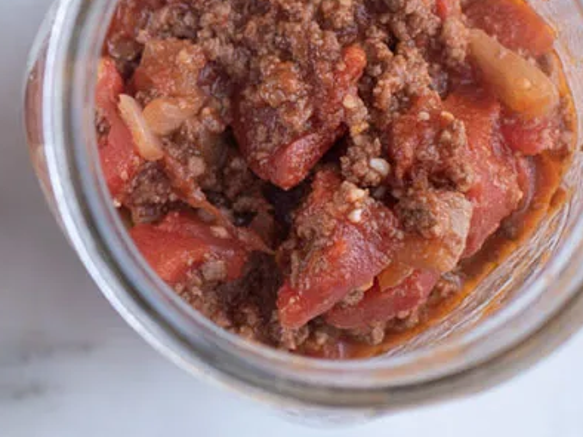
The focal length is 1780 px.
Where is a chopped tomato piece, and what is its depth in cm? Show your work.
Location: (335, 249)
Edges: (292, 326), (364, 193)
Size in pixels = √((364 − 292)² + (326 − 193)²) = 151 px
True size ≈ 2.0 cm
Depth = focal length × true size / size in pixels = 1780 × 2.0 / 151 = 23.6 cm
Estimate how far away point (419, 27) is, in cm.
24.5
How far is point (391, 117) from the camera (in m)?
0.242
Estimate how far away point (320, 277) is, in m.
0.235
